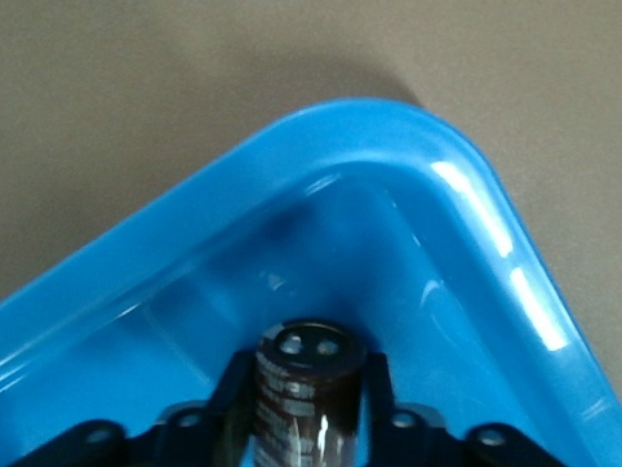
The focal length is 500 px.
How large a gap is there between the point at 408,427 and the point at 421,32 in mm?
99

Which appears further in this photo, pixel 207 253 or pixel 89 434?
pixel 207 253

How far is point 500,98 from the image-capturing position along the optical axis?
0.437ft

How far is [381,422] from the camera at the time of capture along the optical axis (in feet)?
0.392

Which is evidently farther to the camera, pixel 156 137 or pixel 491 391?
pixel 491 391

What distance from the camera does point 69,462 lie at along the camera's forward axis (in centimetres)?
10.5

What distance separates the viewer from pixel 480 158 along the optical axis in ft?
0.351

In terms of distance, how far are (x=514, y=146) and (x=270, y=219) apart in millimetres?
72

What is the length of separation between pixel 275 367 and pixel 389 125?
70 mm

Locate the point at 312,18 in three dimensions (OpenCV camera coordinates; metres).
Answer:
(0.001, -0.056, 0.127)

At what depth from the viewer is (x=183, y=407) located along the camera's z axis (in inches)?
5.15

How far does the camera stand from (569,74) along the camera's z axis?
0.428 ft

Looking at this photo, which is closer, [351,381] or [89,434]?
[89,434]

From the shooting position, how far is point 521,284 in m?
0.118

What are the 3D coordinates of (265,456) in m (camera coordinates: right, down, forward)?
(-0.013, 0.062, 0.143)

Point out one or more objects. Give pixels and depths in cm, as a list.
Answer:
- capacitor (303, 412): 13.4 cm

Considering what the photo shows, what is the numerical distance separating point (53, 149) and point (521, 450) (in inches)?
5.49

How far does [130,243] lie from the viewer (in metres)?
0.114
